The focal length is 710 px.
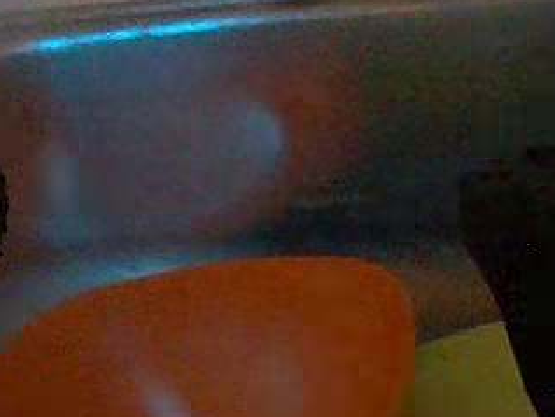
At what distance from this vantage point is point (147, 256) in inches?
16.25

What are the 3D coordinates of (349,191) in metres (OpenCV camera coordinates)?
(0.039, -0.010, 0.398)

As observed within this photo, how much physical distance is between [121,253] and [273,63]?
5.62 inches

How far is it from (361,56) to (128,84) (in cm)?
12.6

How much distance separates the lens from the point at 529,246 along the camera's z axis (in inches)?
3.54

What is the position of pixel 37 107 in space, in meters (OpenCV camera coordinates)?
(-0.132, -0.055, 0.370)

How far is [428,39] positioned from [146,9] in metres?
0.15

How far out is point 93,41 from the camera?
36.3 cm

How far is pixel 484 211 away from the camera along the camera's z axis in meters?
0.10

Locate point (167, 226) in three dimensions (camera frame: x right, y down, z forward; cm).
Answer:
(-6.5, 1.0, 40.8)

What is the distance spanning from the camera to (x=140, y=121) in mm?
383

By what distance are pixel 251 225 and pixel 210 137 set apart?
0.06 meters

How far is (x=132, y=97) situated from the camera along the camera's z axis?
377mm

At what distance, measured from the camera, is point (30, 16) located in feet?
1.27

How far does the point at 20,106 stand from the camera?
36.7cm

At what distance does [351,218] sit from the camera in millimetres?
405
